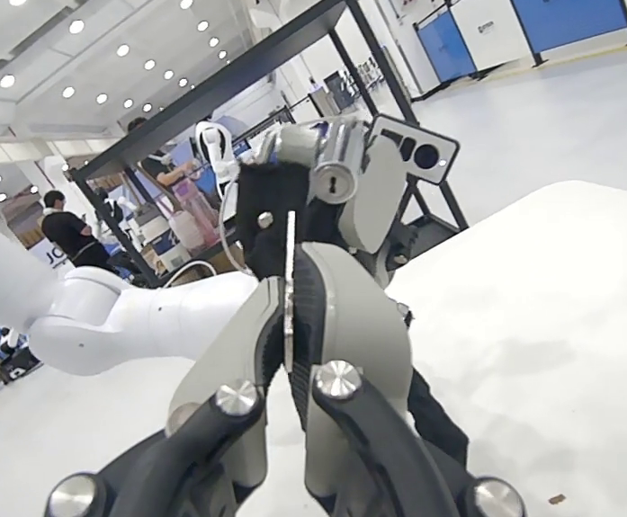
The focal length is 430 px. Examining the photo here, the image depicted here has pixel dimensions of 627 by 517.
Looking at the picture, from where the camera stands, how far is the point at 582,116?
292.7 cm

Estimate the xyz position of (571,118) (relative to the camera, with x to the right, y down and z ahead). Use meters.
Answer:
(1.762, -0.967, 3.007)

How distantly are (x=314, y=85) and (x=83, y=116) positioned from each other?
3.437m

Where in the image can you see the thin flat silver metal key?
[290, 254]

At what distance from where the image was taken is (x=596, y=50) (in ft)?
13.657

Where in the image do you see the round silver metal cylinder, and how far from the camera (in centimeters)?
(336, 181), 17.1 centimeters

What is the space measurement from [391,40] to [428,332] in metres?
6.294

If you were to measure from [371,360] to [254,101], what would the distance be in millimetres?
5700

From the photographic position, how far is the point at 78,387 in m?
3.413

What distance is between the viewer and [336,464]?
0.087 meters

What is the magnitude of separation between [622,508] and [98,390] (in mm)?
3503

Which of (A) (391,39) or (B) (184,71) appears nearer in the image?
(A) (391,39)

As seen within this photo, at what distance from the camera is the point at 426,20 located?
19.865ft

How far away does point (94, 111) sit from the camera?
6.302 meters

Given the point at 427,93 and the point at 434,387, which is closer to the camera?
the point at 434,387

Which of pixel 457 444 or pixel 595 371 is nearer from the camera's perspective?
pixel 457 444

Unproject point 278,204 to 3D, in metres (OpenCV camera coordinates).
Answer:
(-0.018, -0.024, 0.196)

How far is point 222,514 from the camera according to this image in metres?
0.081

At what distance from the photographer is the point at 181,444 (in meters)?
0.073
